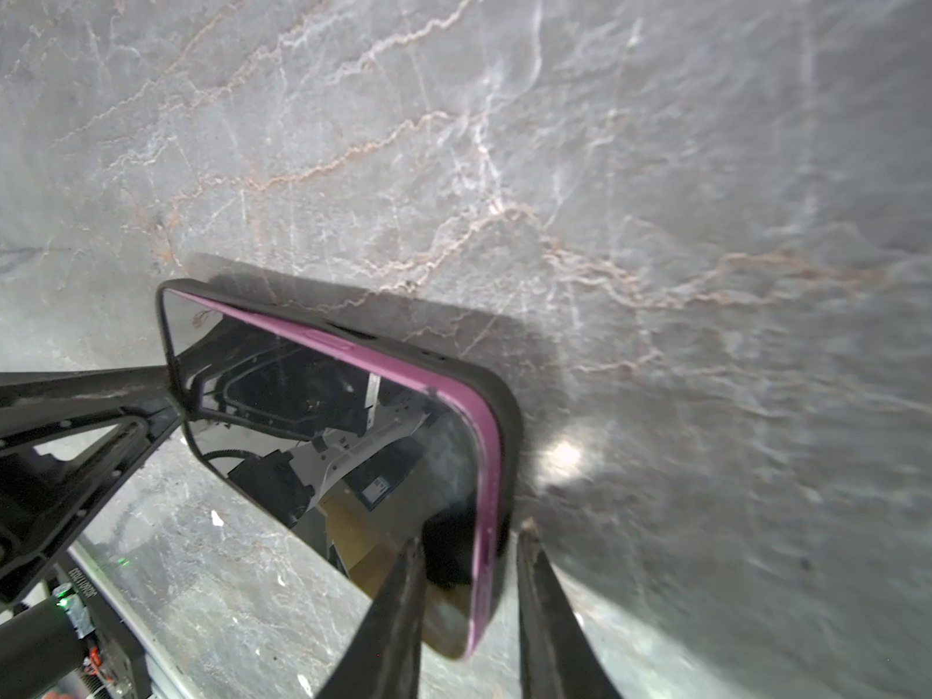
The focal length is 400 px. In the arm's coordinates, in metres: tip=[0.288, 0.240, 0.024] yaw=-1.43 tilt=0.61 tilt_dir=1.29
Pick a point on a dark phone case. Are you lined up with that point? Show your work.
Dark phone case: pixel (480, 380)
Spot straight below the gripper: (465, 560)
Error right in the picture ≈ 0.000 m
Error up in the picture ≈ 0.040 m
Picture right, in the arm's axes = (cos(yaw), sin(yaw)) = (cos(-1.43), sin(-1.43)) = (0.140, -0.990)
Picture up, in the arm's axes = (-sin(yaw), cos(yaw)) = (0.990, 0.140)
Move = error right × picture right + error up × picture up = 0.000 × (0.140, -0.990) + 0.040 × (0.990, 0.140) = (0.040, 0.006) m
Target = tip + move = (0.288, 0.240) + (0.040, 0.006) = (0.328, 0.246) m
Length of the move = √(0.040² + 0.006²) = 0.040 m
Lined up (within 0.02 m)? 0.040 ≥ 0.02, so no
